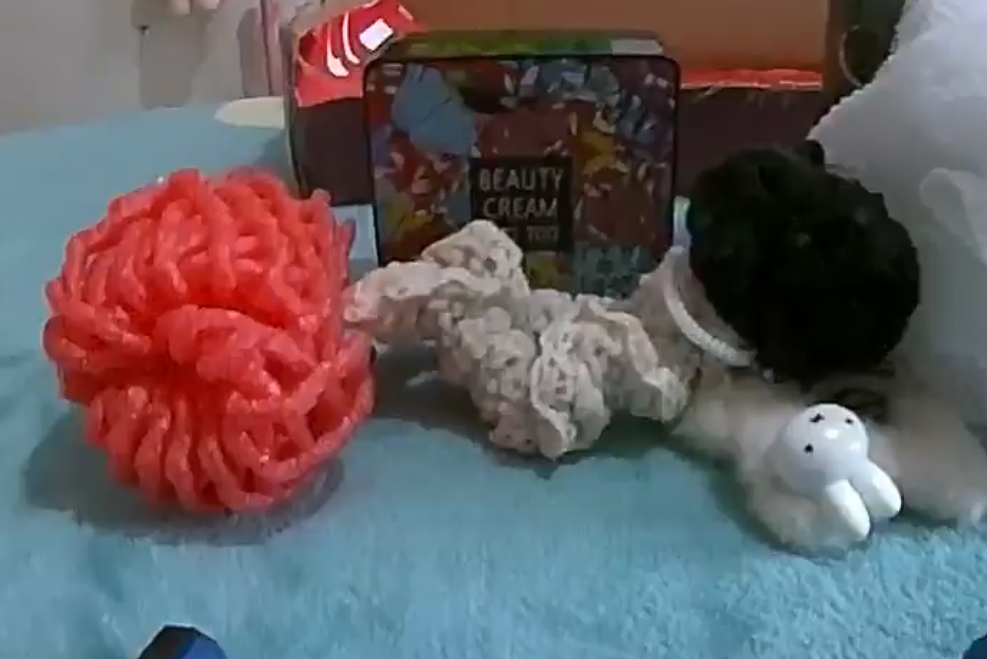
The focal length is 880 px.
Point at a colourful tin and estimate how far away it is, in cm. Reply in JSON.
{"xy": [520, 151], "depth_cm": 18.2}
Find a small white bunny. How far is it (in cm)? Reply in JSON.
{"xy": [829, 485], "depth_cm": 13.2}
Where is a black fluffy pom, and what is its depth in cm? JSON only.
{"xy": [805, 266], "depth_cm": 14.1}
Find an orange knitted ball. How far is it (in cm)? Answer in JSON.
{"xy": [210, 345], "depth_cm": 12.0}
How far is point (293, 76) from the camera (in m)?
0.266
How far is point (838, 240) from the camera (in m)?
0.138
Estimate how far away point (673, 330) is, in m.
0.156
